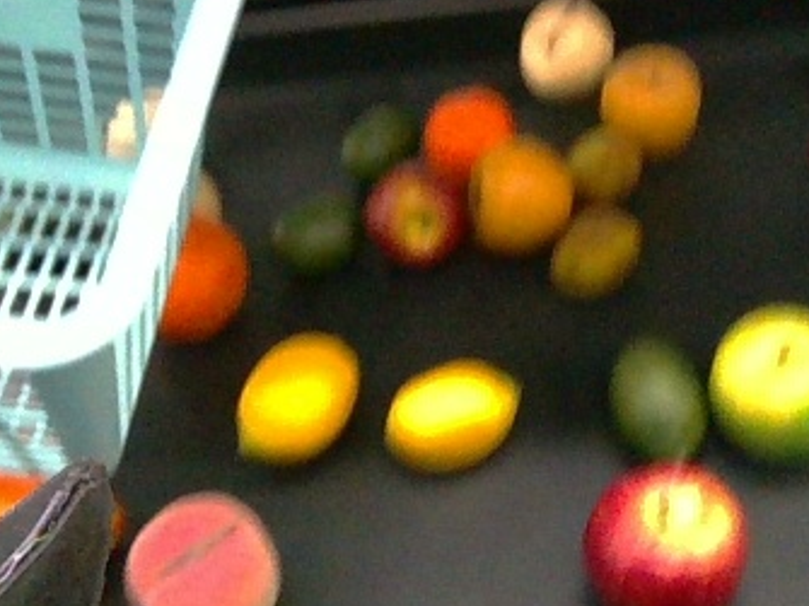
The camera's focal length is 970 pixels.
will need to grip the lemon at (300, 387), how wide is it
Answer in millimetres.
69 mm, roughly.
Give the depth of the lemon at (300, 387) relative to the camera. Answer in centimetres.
60.5 cm from the camera.
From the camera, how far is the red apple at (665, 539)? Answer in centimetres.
Looks like 47.2 cm.
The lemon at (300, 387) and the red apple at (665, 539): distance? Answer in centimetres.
It's about 24.6 cm.
